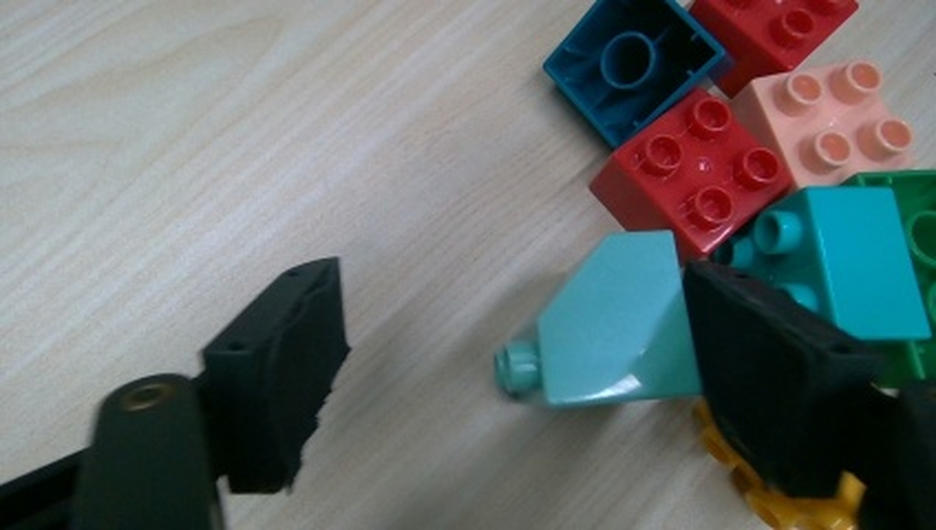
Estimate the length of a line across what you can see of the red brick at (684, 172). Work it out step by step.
Actual span ≈ 3.1 cm
Edges: (647, 127), (733, 233)
Span in the image = √((733 - 647)² + (233 - 127)²) = 136 px
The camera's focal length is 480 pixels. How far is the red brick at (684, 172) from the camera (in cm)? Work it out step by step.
Distance = focal length · actual span / span in the image = 480 · 3.1 / 136 = 10.9 cm
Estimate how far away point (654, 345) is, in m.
0.081
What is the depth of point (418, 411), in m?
0.113
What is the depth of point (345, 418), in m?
0.112
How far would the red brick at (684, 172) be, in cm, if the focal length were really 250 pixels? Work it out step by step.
Distance = focal length · actual span / span in the image = 250 · 3.1 / 136 = 5.7 cm
